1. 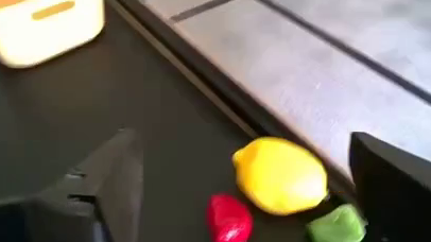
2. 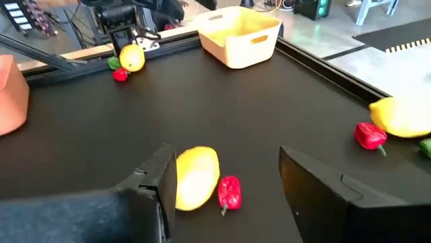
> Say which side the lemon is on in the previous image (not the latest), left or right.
Right.
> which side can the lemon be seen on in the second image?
Left.
